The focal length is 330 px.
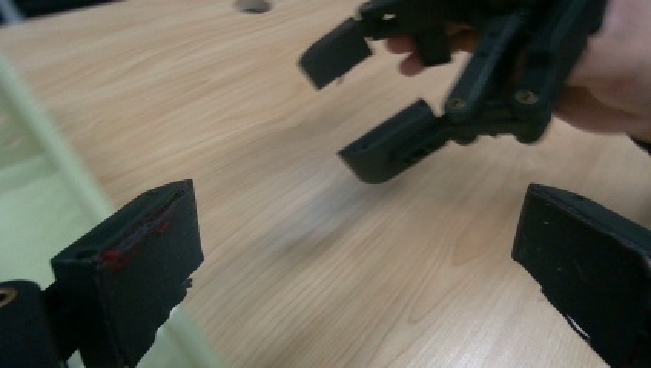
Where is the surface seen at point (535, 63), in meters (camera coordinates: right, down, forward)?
(0.077, -0.045, 0.122)

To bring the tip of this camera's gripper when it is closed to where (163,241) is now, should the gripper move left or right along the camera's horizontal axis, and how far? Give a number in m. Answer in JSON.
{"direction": "left", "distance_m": 0.044}

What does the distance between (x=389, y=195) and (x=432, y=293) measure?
0.084 meters

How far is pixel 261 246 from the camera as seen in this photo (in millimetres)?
232

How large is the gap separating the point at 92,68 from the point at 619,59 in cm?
39.9

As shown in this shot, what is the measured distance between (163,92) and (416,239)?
26.4 centimetres

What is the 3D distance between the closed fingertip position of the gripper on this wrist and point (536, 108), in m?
0.074

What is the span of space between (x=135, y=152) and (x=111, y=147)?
2.0cm

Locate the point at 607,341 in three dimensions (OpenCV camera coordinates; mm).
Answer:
(56, 31, 65)

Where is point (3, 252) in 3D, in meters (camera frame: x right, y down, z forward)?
(-0.197, 0.042, 0.203)

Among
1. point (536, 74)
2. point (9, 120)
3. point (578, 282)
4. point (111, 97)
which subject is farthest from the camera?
point (111, 97)

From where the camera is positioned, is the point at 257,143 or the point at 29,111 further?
the point at 257,143

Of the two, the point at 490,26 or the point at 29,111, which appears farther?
the point at 29,111

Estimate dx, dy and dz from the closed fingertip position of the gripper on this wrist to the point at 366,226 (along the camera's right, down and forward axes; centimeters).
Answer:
(2.1, 2.4, 14.0)

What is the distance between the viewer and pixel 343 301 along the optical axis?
21.5 cm

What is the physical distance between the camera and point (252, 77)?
0.345 metres

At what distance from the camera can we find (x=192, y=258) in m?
0.083

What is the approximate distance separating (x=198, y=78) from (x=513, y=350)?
34.8 cm

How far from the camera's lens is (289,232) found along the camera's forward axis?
241 mm

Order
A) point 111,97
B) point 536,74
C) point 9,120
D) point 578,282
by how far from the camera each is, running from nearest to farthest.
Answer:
point 578,282, point 536,74, point 9,120, point 111,97

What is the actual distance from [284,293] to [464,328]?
11.9 centimetres

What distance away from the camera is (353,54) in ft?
0.634

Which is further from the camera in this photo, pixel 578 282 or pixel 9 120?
pixel 9 120

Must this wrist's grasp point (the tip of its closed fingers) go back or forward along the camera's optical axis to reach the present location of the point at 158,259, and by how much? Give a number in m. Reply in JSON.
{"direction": "back", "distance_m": 0.044}

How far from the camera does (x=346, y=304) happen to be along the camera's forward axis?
21.4 centimetres

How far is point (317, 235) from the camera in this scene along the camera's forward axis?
0.243m

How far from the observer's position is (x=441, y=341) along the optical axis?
0.209 meters
